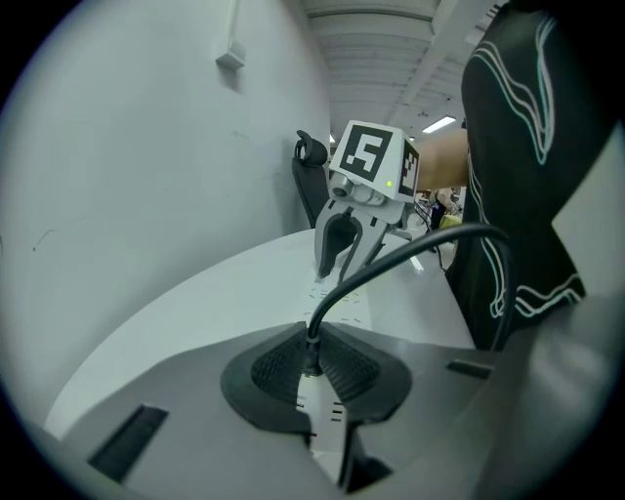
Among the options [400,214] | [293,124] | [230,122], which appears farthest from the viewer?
[293,124]

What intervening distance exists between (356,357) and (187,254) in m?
0.385

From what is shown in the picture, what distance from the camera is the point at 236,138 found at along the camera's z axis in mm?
353

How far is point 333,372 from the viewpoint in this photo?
85mm

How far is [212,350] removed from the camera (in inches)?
2.04

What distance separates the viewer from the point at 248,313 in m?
0.187

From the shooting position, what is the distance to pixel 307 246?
0.392 metres

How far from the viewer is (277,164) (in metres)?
0.604

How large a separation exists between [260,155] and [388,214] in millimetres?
534

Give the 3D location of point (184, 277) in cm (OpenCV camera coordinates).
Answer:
(-30.1, 6.5, 27.5)

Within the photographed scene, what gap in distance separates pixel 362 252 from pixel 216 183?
39.8cm

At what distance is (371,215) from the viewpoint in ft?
0.547

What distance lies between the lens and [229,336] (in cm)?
15.5

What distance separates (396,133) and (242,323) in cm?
27.1

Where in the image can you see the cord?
(391, 263)

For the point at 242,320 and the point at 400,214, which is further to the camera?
the point at 242,320

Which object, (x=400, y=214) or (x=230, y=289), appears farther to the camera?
(x=230, y=289)

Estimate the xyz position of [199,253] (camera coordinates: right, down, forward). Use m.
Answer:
(-0.284, 0.009, 0.314)
